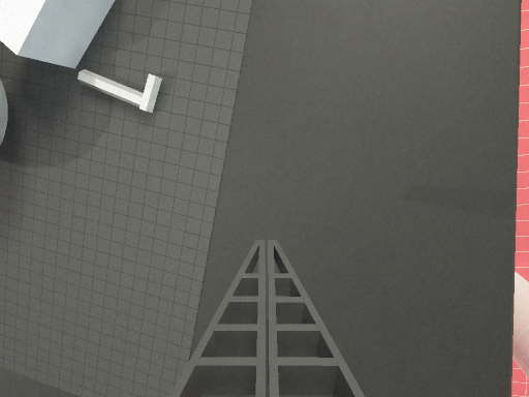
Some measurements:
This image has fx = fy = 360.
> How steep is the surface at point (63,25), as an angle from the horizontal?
90°
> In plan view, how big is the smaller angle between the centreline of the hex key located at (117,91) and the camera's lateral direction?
21°
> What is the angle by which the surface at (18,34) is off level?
0°
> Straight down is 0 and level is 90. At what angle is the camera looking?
16°
